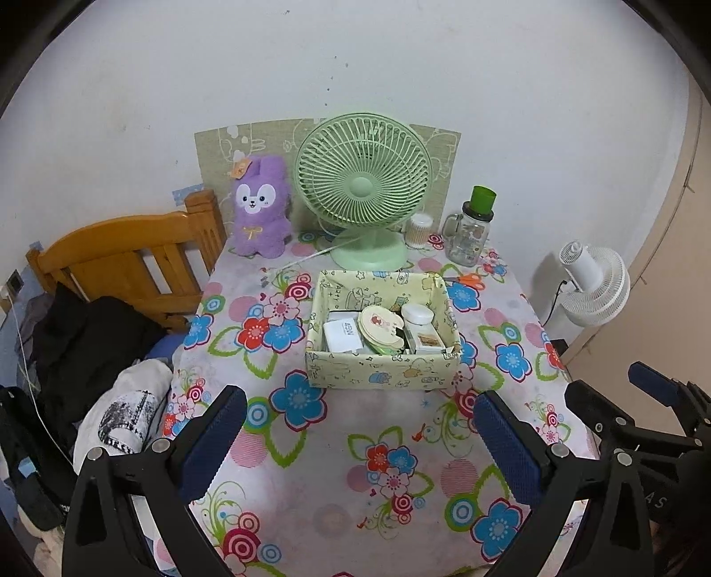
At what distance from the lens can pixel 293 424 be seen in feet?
1.145

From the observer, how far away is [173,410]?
33.4cm

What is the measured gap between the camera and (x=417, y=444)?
33.8cm

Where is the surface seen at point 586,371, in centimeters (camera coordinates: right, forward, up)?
(125.4, 108.1, -34.0)

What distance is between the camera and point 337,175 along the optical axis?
1.203ft

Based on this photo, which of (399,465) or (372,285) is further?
(372,285)

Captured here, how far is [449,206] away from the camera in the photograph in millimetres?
648

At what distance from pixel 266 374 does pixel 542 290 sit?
1.048 metres

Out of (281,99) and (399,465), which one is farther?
(281,99)

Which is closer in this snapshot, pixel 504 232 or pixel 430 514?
pixel 430 514

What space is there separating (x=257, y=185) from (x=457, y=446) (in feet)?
1.957

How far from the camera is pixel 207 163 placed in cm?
49.0

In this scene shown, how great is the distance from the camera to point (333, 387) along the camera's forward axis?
1.245 ft

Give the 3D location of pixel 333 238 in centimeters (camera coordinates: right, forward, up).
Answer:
(-6.1, 64.9, 17.5)

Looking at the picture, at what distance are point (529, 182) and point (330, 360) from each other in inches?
27.92

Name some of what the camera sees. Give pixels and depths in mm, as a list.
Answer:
- purple plush rabbit [260, 211]: 512 mm
- green lid [483, 200]: 488 mm
- small carton [429, 342]: 364 mm
- white jar [418, 317]: 417 mm
- round cream compact [381, 327]: 412 mm
- cotton-swab jar [420, 231]: 604 mm

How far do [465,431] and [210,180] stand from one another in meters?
0.721

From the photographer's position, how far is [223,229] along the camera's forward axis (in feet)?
2.008
